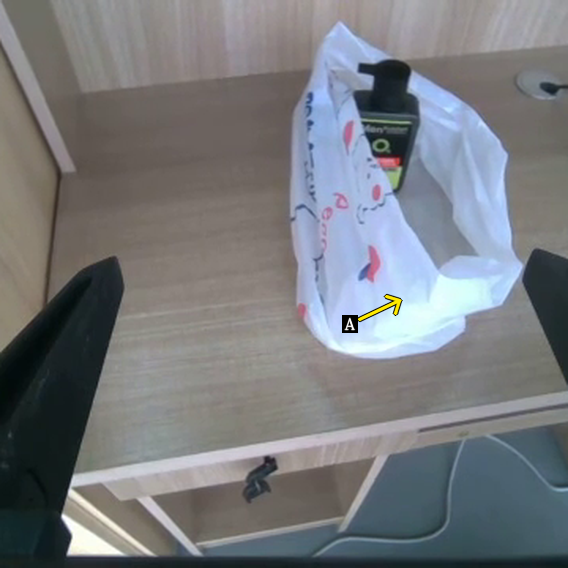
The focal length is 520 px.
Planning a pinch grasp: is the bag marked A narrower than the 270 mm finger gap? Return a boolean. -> true
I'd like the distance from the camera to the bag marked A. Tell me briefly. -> 324 mm or so.
